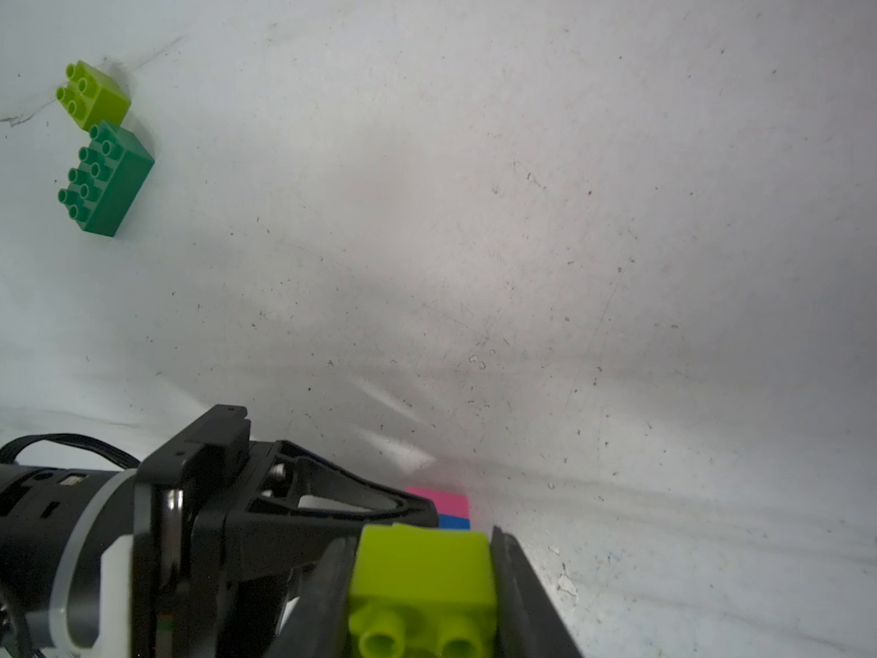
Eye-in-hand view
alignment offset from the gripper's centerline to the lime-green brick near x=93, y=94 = 22 centimeters to the left, 11 centimeters up.
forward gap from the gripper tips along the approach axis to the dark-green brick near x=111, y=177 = 20 centimeters.
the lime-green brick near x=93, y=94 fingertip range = 34 centimeters.
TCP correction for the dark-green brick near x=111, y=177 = 20 centimeters to the left, 7 centimeters up.
